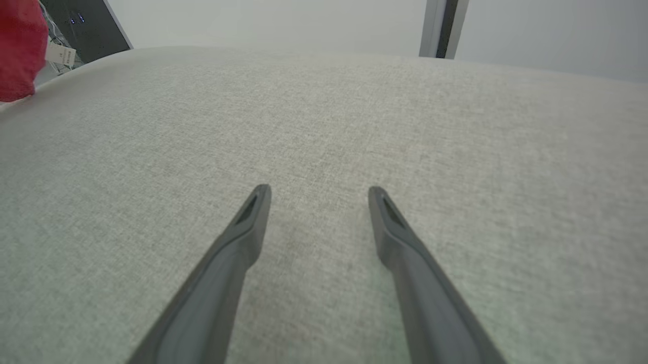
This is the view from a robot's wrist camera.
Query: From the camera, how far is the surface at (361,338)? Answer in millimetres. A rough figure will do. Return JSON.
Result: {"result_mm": 81}
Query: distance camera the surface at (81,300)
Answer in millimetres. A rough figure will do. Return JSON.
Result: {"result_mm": 100}
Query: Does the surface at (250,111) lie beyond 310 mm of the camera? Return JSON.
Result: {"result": false}
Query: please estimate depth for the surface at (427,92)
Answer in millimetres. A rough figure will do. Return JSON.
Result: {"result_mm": 189}
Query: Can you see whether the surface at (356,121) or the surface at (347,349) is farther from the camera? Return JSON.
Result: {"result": "surface at (356,121)"}
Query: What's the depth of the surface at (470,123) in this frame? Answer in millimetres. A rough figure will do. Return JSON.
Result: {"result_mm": 154}
